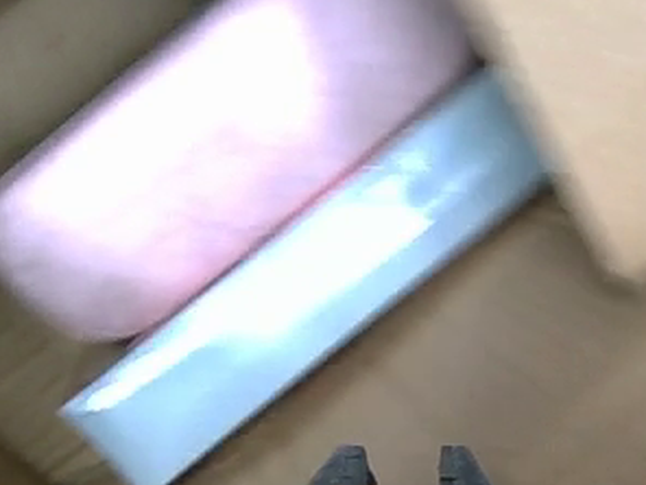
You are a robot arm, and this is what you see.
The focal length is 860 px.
Q: Looking at this photo, what's the depth of the point at (455, 208) in centimeters?
A: 26.3 centimetres.
Q: Estimate the distance from the camera to the point at (84, 418). Use centimeters.
A: 25.5 centimetres.
Q: I want to know how far the point at (448, 145) is from the camera. Use centimeters.
A: 26.0 centimetres.
Q: How far back from the lens is the point at (328, 376) in centimeters?
A: 26.1 centimetres.
Q: Taking depth into account, what's the distance between the point at (84, 418) and the point at (527, 40) in centimeters?
A: 16.7 centimetres.
Q: How far apart are the point at (455, 208) and the point at (448, 145) in real space, point to point in centimeters?
A: 1.9 centimetres.
Q: How far away does the point at (326, 206) sit from the point where this was shot in centimeters?
A: 26.0 centimetres.
